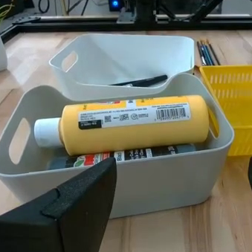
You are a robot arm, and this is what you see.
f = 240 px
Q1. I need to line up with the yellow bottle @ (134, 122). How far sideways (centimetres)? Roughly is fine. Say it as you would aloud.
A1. four centimetres left

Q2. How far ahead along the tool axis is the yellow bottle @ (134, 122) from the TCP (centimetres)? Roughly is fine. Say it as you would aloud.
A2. eleven centimetres

